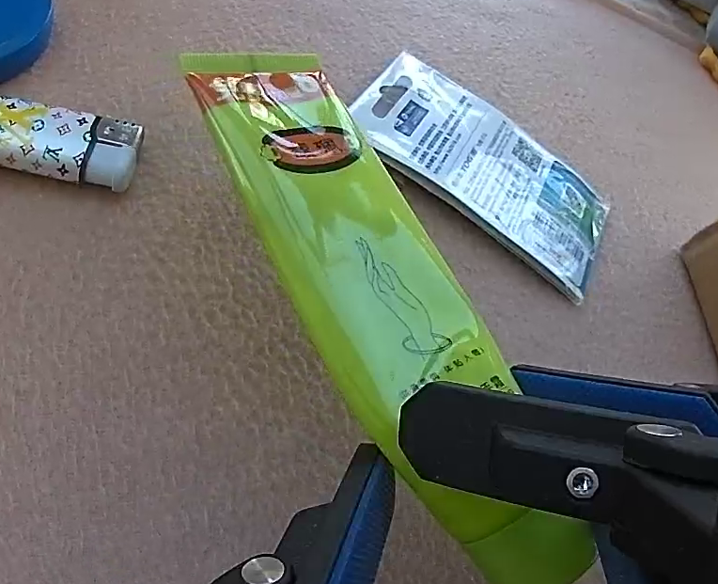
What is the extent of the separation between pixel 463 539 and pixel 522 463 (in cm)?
3.8

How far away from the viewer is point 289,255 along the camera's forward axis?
124 mm

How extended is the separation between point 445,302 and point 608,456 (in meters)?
0.062

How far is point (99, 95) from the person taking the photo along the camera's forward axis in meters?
0.173

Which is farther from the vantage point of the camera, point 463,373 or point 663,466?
point 463,373

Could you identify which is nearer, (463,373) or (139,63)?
(463,373)

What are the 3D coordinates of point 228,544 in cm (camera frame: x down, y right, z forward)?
(6.1, -3.5, 13.2)

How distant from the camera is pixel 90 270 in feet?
0.493

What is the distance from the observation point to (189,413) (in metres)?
0.144

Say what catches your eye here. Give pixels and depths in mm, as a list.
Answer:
- printed packet (489, 165): 204 mm
- green hand cream tube (357, 250): 130 mm
- patterned lighter (28, 137): 148 mm

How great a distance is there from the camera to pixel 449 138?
0.667 feet

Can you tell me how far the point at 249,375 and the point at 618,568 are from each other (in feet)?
0.349

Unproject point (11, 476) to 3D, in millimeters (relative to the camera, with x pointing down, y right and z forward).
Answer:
(43, -90, 121)

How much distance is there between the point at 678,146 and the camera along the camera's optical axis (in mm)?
276

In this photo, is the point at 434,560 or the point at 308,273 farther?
the point at 434,560

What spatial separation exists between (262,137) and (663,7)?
394 millimetres

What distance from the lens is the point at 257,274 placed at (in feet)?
0.546

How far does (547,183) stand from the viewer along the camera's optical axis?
214 mm
